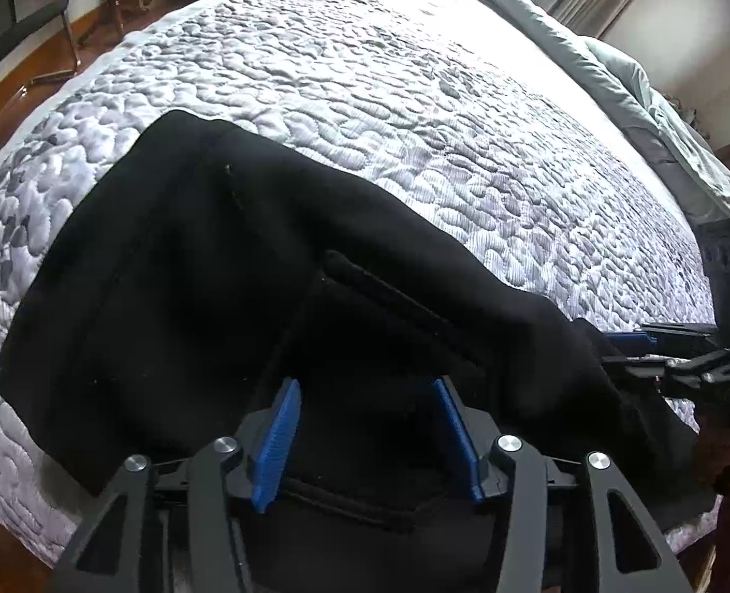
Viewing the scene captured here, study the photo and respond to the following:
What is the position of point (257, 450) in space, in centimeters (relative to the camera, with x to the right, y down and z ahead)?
(-2.8, 4.0, 7.2)

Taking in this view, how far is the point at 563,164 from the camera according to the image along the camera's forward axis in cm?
30.7

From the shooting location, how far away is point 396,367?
0.12m

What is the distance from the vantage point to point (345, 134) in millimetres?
198

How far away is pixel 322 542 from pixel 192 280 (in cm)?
11.3

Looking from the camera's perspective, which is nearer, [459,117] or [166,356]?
[166,356]

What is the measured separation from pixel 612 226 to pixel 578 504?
1.240ft

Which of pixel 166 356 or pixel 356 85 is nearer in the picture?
pixel 166 356

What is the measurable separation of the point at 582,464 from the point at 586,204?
1.108 feet

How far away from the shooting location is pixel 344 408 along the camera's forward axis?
0.12 meters

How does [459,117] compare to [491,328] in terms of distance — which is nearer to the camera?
[491,328]

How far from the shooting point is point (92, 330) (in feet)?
0.28

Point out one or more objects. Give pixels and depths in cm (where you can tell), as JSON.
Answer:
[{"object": "quilted white bed", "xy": [419, 104], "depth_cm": 24.1}, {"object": "black chair", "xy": [4, 42]}, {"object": "grey duvet", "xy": [630, 83]}]

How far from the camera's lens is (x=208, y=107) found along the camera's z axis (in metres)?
0.17

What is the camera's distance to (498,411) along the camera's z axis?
13.0 cm

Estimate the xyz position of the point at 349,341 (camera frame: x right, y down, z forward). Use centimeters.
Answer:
(-0.6, 1.7, 12.0)

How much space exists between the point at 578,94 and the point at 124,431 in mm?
1027

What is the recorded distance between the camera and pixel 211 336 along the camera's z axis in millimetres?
109
